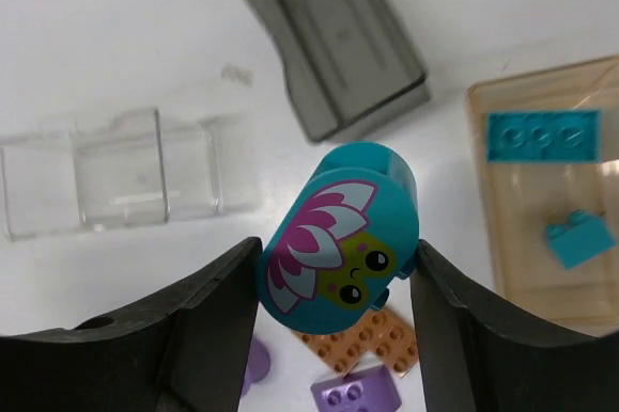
To drag the teal hollow-side-up brick at pixel (526, 137) away from the purple lego at pixel (361, 398), should I pull it leftward in the picture?
Answer:
no
Which way, left or right in the camera's view, would the purple lego at pixel (361, 398) move if kicked on the side turned away from the teal hollow-side-up brick at pixel (526, 137)?
Answer:
right
Measuring distance in pixels from the image's bottom edge, which of the purple lego at pixel (361, 398) or the teal hollow-side-up brick at pixel (526, 137) is farther?
Answer:
the teal hollow-side-up brick
